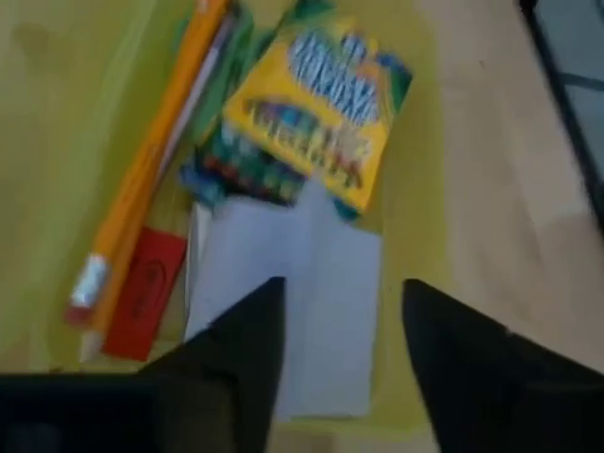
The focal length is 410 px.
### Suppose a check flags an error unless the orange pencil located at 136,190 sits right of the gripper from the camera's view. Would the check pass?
No

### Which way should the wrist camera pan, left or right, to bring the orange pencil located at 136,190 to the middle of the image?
Left

